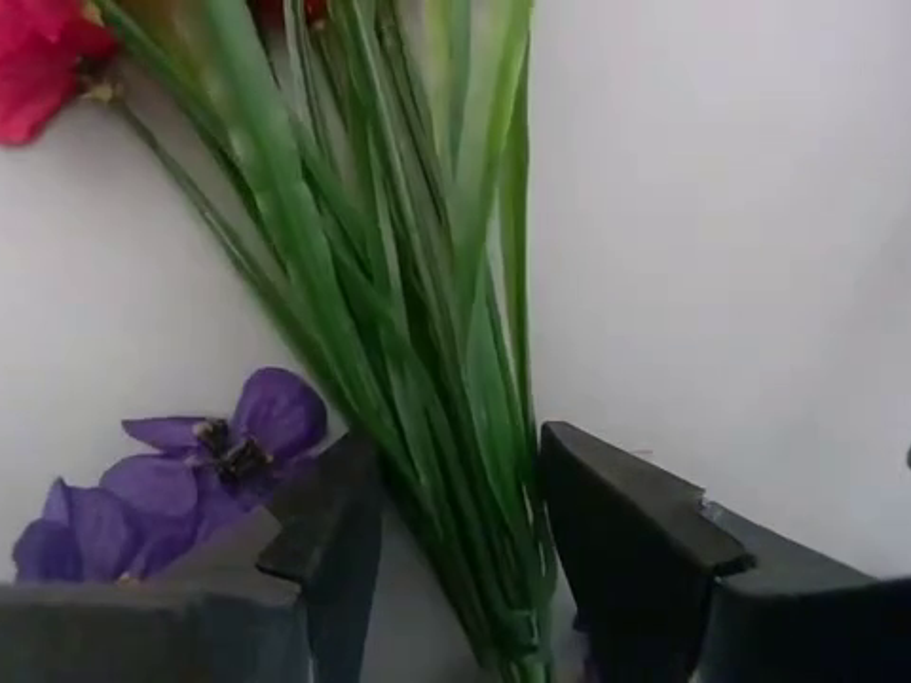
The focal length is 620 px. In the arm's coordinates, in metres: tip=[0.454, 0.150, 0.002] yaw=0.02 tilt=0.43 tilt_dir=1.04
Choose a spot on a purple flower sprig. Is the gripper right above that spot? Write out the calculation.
Purple flower sprig: at (114, 530)
Spot straight below the gripper: (456, 454)
Gap right in the picture ≈ -0.055 m
Gap up in the picture ≈ -0.009 m
Picture right, in the arm's axes = (cos(yaw), sin(yaw)) = (cos(0.02), sin(0.02)) = (1.000, 0.020)
Picture up, in the arm's axes = (-sin(yaw), cos(yaw)) = (-0.020, 1.000)
Move = gap right * picture right + gap up * picture up = -0.055 * (1.000, 0.020) + (-0.009) * (-0.020, 1.000) = (-0.055, -0.010) m
Target = tip + move = (0.454, 0.150) + (-0.055, -0.010) = (0.399, 0.140) m
Length of the move = sqrt((-0.055)^2 + (-0.010)^2) = 0.056 m
Lined up (within 0.02 m)? 0.056 >= 0.02, so no
